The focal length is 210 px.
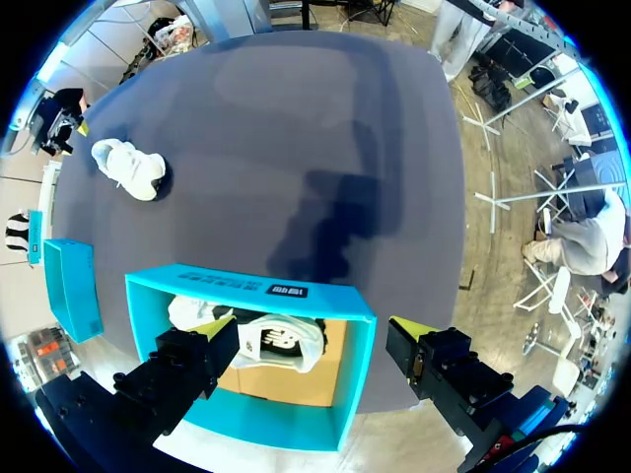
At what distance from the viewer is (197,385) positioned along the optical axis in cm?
5.6

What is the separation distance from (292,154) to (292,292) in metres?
0.24

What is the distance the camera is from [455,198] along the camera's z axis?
353 millimetres

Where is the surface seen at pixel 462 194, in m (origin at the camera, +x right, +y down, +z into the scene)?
(0.316, -0.099, 0.352)

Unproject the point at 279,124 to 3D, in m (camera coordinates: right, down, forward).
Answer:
(-0.067, -0.226, 0.355)

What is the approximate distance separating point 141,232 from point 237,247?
10.54 inches

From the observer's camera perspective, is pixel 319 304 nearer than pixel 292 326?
Yes

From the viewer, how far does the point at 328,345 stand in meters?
0.36

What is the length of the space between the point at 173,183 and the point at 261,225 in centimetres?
23.1

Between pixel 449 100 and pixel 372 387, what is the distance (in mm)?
705

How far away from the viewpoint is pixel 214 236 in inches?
14.26

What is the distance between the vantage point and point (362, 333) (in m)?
0.25

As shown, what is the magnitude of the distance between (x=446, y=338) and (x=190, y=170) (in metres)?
0.47

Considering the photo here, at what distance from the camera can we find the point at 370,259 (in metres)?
0.36

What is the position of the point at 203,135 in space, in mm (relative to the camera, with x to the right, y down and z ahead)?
(-235, -226, 358)

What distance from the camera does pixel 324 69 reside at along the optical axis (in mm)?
348

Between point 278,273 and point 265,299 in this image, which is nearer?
point 265,299

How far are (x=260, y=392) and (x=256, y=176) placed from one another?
1.487ft

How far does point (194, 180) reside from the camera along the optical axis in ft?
1.18

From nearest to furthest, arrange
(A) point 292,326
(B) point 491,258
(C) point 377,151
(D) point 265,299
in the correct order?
(D) point 265,299 < (A) point 292,326 < (C) point 377,151 < (B) point 491,258

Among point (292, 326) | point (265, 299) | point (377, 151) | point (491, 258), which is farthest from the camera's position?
point (491, 258)

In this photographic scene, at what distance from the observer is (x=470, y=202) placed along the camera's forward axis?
1116 millimetres

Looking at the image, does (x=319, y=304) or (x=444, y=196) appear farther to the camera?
(x=444, y=196)
